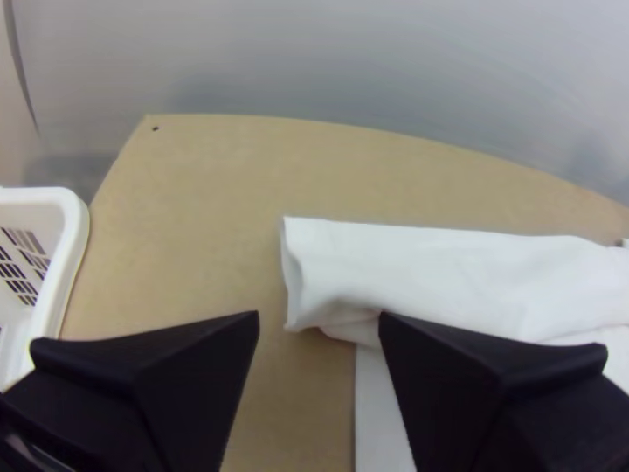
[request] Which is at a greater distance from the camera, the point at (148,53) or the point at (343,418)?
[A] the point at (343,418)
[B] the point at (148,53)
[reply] B
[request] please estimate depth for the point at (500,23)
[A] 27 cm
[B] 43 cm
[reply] A
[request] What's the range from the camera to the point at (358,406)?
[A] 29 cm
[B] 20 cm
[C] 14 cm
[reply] C
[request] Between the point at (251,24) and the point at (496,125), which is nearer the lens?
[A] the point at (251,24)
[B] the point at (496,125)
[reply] A
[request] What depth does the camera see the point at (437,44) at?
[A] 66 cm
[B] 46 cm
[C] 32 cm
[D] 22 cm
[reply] C
